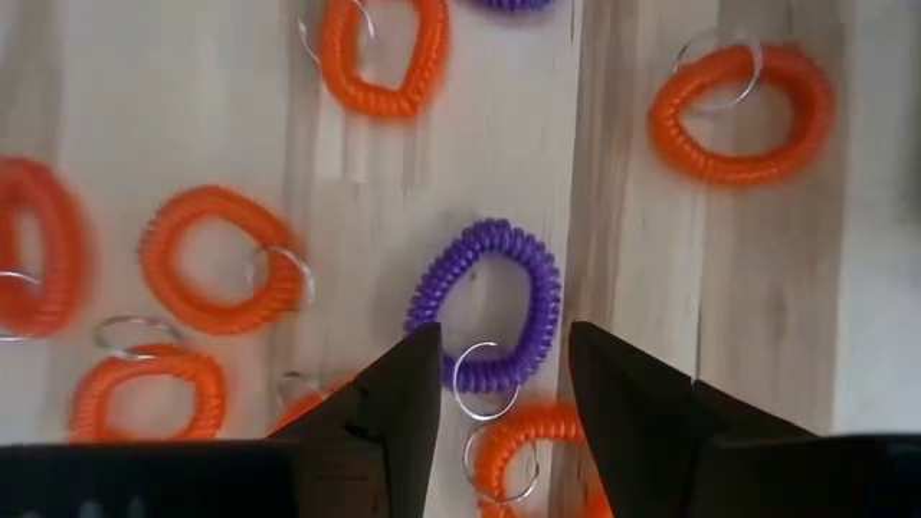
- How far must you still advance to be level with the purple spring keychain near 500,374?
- about 3.1 centimetres
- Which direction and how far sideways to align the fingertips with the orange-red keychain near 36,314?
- 16.2 centimetres left
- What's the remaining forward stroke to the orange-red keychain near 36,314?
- about 4.8 centimetres
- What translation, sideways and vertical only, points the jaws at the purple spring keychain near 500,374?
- 0.1 centimetres left, 3.1 centimetres down
